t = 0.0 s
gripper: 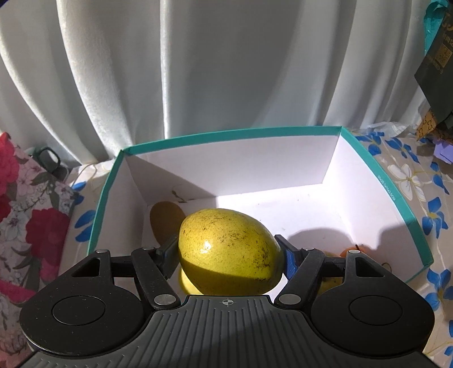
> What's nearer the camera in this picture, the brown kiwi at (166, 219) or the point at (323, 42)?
brown kiwi at (166, 219)
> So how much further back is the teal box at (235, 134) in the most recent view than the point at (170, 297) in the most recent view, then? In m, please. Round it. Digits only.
0.18
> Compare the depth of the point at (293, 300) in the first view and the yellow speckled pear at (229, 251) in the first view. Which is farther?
yellow speckled pear at (229, 251) in the first view
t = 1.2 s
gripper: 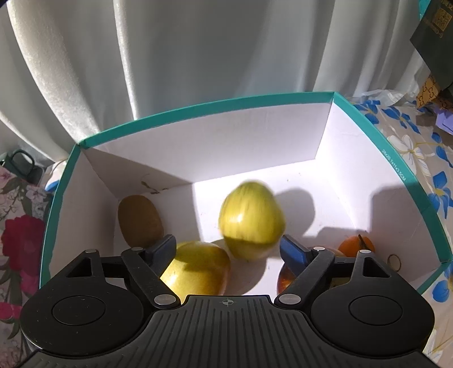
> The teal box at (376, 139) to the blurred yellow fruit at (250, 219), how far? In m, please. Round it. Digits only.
0.14
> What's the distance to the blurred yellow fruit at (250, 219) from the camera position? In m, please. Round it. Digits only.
0.15
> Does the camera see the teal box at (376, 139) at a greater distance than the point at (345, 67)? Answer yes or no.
No
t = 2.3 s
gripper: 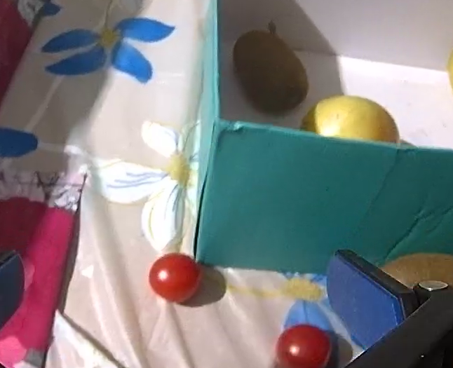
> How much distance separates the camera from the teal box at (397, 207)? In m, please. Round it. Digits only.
0.24
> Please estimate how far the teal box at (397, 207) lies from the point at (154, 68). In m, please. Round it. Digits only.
0.22
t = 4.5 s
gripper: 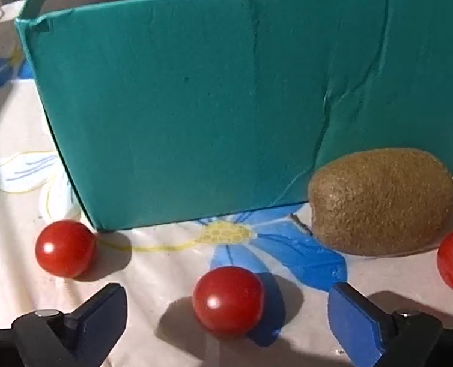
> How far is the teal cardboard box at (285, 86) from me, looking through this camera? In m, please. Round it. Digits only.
0.16
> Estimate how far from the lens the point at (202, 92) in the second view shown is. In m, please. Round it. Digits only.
0.32
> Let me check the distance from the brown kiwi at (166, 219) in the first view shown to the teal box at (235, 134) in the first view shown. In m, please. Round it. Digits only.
0.13
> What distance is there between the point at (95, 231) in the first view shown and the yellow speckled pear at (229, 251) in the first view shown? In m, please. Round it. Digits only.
0.12
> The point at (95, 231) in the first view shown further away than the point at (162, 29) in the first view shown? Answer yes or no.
No
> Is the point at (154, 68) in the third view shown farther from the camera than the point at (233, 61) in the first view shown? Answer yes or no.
Yes
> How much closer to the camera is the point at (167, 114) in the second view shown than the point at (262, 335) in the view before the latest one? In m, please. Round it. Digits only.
0.08
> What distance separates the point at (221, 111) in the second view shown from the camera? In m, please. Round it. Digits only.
0.19
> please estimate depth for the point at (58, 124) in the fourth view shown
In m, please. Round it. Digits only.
0.16
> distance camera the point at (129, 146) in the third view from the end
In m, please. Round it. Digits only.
0.20
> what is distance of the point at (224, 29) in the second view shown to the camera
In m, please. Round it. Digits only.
0.24
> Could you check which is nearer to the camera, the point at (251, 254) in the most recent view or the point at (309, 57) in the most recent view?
point at (309, 57) in the most recent view
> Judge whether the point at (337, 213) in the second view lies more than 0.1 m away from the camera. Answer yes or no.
Yes
